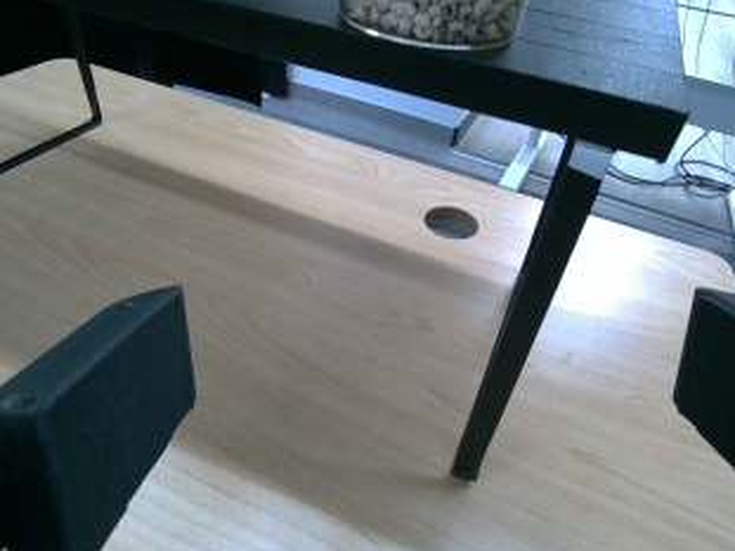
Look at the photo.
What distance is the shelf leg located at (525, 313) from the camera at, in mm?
198 mm

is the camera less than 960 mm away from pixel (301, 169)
yes

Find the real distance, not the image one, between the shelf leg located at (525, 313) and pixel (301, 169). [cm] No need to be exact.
36 cm

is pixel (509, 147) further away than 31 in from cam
yes

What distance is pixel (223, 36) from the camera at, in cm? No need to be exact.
19 cm

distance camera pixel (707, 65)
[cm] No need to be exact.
231 cm

